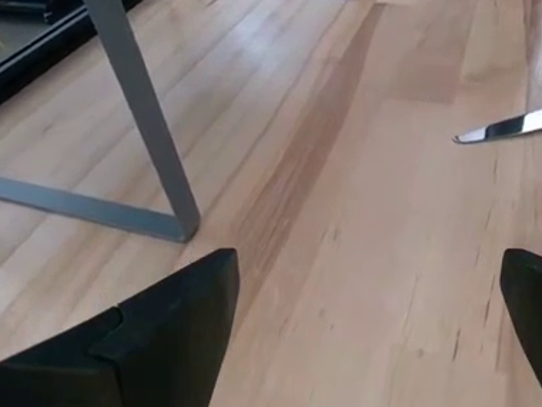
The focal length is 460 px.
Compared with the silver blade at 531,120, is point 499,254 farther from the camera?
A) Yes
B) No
B)
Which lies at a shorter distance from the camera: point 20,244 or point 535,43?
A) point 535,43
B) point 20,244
B)
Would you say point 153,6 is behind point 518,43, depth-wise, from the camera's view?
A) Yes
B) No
A)
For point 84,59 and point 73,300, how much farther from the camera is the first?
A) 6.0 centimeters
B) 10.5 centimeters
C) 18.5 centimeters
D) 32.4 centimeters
C)
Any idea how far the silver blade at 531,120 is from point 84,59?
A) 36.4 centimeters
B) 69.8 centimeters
A)
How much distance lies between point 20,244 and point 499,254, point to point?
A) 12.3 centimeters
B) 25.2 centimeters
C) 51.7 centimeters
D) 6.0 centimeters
B)
